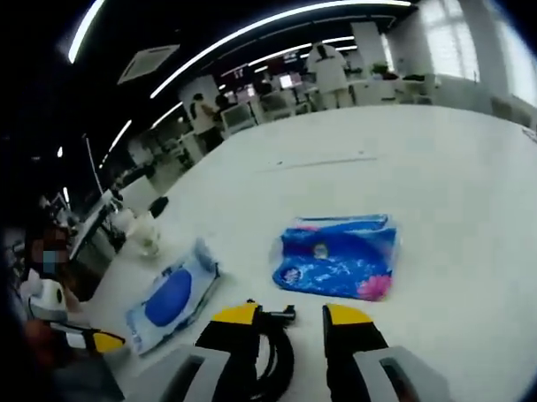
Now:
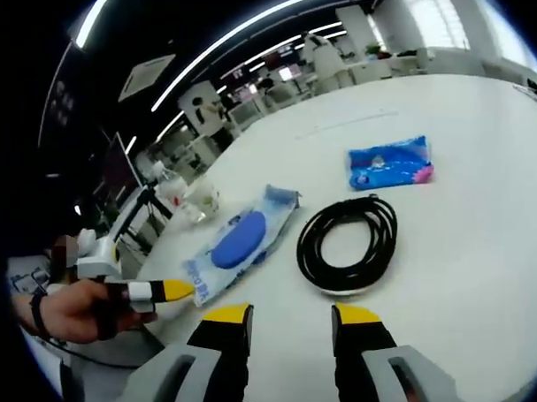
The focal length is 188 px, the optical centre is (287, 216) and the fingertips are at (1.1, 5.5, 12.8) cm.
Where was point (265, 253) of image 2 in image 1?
[187, 322]
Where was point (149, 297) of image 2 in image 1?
[83, 347]
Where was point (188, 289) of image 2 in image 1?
[118, 344]
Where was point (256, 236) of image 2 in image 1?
[181, 299]
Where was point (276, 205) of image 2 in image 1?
[201, 267]
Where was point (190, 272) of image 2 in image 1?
[127, 323]
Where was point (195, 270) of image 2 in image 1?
[132, 322]
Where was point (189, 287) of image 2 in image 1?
[119, 342]
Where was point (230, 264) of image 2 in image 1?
[159, 323]
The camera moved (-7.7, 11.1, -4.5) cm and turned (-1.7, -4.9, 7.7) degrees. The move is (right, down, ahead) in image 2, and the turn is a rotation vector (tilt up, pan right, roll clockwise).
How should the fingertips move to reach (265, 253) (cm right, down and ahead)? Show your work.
Same point in image 1: (187, 322)
Lens distortion: too large to triangulate
Depth ≈ 24.7 cm
Right of the camera = (x − centre x) × depth / focal length = (265 − 287) × 24.7 / 188 = -2.9 cm
Down from the camera = (y − centre y) × depth / focal length = (253 − 216) × 24.7 / 188 = 4.9 cm
Offset = (right, down, depth) − fingertips = (-2.9, 4.9, 24.7) − (1.1, 5.5, 12.8) = (-4.0, -0.6, 11.9) cm
Between the fingers? no
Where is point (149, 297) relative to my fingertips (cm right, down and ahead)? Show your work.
Same point in image 1: (83, 347)
Lens distortion: too large to triangulate
Depth ≈ 16.6 cm
Right of the camera ≈ -16.8 cm
Down from the camera ≈ 9.8 cm
Offset = (right, down, depth) − fingertips = (-16.8, 9.8, 16.6) − (1.1, 5.5, 12.8) = (-17.9, 4.3, 3.8) cm
Between the fingers? no
